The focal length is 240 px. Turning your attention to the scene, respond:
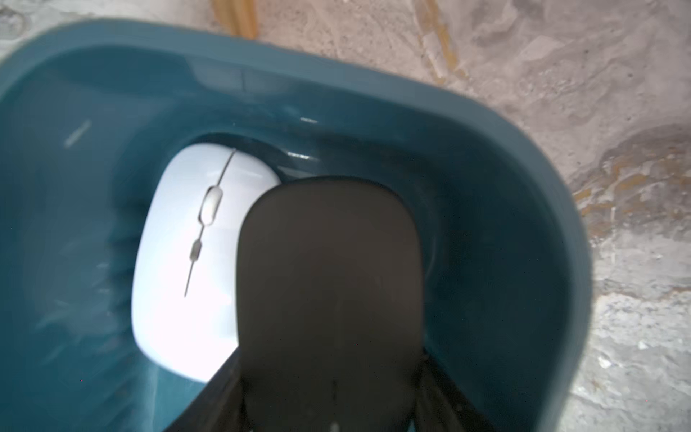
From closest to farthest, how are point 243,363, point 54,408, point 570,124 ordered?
1. point 243,363
2. point 54,408
3. point 570,124

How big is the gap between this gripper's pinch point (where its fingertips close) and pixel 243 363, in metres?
0.038

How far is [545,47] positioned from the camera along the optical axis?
0.108 m

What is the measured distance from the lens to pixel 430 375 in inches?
2.77

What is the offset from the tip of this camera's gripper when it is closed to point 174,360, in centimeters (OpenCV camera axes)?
(-6.9, 0.9, 1.0)

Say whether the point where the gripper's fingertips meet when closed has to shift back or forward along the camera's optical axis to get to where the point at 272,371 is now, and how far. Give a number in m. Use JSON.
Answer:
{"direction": "back", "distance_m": 0.026}

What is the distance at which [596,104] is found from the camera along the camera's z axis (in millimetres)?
110

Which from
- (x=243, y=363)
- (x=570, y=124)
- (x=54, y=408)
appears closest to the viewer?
(x=243, y=363)

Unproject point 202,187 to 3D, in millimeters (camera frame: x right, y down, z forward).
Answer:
(-52, -10, 97)

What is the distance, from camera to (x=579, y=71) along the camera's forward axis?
0.108 meters

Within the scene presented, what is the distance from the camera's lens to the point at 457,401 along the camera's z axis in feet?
0.200

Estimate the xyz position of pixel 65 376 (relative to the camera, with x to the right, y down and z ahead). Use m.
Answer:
(-0.103, 0.059, 0.093)

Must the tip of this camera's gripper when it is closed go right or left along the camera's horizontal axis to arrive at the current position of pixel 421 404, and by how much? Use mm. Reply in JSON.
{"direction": "right", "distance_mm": 25}

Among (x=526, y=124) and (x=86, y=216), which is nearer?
(x=86, y=216)

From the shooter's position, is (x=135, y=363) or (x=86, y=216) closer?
(x=86, y=216)

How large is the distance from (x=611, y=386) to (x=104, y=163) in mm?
250

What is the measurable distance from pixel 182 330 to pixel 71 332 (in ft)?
0.125

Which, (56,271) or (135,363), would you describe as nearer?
(56,271)

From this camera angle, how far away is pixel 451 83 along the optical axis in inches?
4.39

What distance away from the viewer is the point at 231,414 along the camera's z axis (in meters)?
0.062

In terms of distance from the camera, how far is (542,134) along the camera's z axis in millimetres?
112

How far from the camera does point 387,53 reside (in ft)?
0.365

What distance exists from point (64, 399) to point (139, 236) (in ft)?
0.205

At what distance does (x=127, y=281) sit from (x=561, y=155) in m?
0.209

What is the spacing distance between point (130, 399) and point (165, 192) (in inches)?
4.21

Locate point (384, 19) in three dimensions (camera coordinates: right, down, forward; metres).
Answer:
(0.024, -0.082, 0.110)
